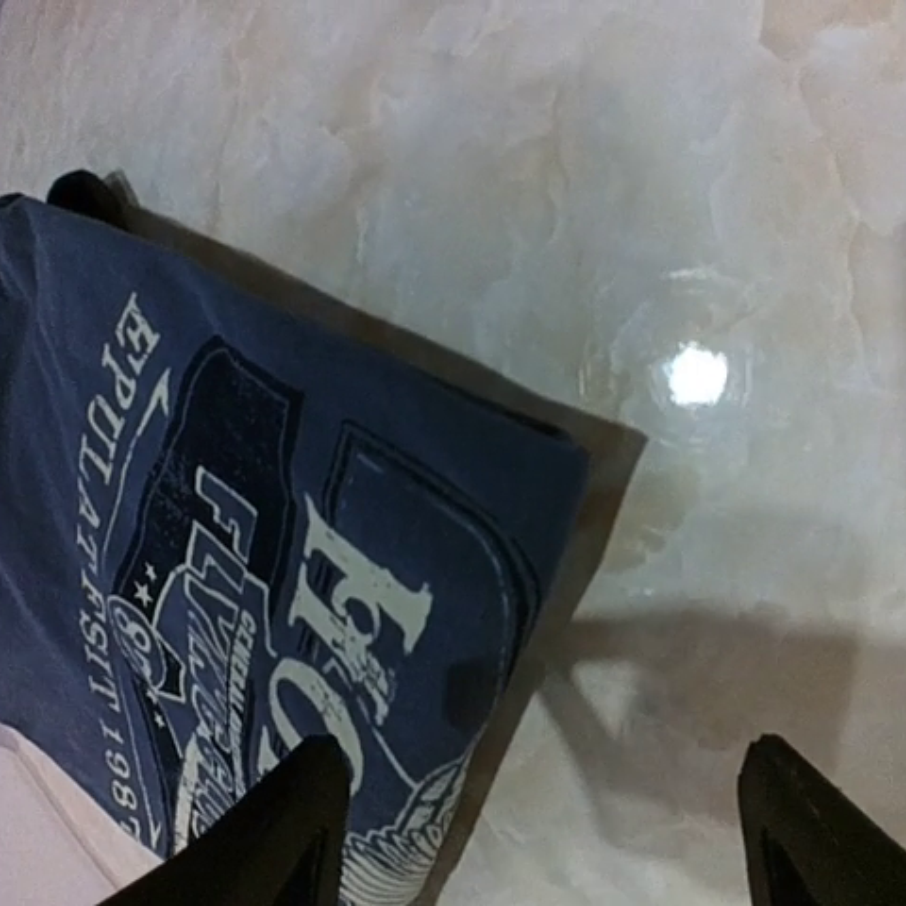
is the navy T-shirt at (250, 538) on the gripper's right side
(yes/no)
No

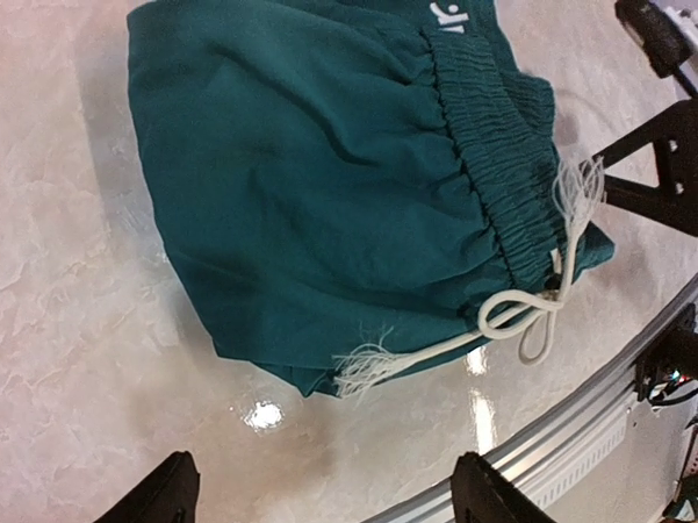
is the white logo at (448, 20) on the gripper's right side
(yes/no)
Yes

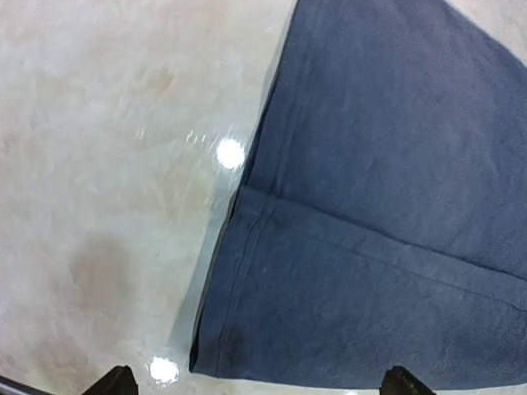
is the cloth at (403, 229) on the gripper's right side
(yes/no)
Yes

